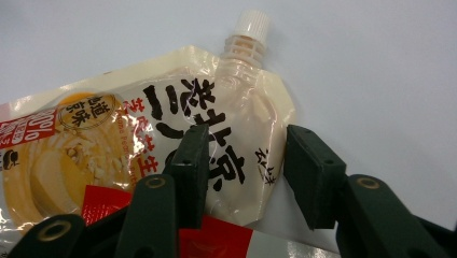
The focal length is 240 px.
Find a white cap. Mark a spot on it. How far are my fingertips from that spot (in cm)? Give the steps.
Where the fingertips would meet: pixel (246, 142), depth ≈ 11.2 cm
White cap: pixel (252, 24), depth ≈ 11.6 cm
Forward = object depth − fingertip depth = 11.6 − 11.2 = 0.4 cm
Right of the fingertips ≈ 0.3 cm
Down from the fingertips ≈ -5.9 cm
Distance = √(forward² + right² + down²) = √(0.4² + 0.3² + (-5.9)²) = 5.9 cm
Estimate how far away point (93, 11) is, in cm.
14.9
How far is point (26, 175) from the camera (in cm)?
9.2
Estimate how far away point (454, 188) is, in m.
0.105
